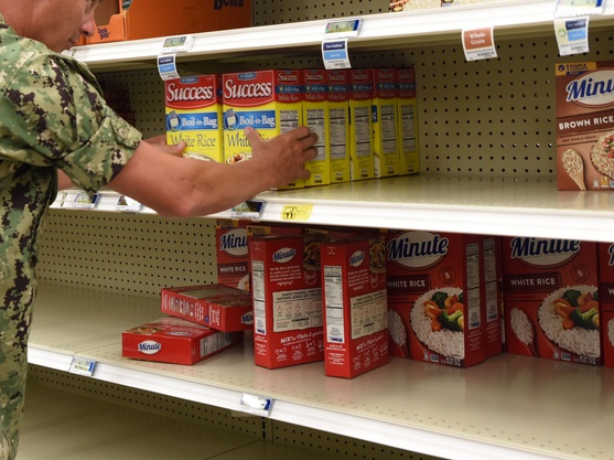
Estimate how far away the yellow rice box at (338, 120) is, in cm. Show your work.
Opposite edges: (337, 70), (340, 183)
Actual span ~ 27.3 cm
Span in pixels = sqrt((340 - 337)**2 + (183 - 70)**2) = 113 px
Focal length ~ 990 px
Distance = focal length * actual span / span in pixels = 990 * 27.3 / 113 = 239.2 cm
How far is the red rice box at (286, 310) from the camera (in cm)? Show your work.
Opposite edges: (280, 235), (287, 366)
Actual span ~ 32.6 cm
Span in pixels = sqrt((287 - 280)**2 + (366 - 235)**2) = 131 px
Distance = focal length * actual span / span in pixels = 990 * 32.6 / 131 = 246.4 cm
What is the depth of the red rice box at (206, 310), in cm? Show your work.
Opposite edges: (160, 307), (252, 307)
Actual span ~ 25.2 cm
Span in pixels = 252 - 160 = 92 px
Distance = focal length * actual span / span in pixels = 990 * 25.2 / 92 = 271.2 cm
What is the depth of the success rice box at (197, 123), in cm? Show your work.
Opposite edges: (194, 75), (196, 158)
Actual span ~ 21.1 cm
Span in pixels = sqrt((196 - 194)**2 + (158 - 75)**2) = 83 px
Distance = focal length * actual span / span in pixels = 990 * 21.1 / 83 = 251.7 cm
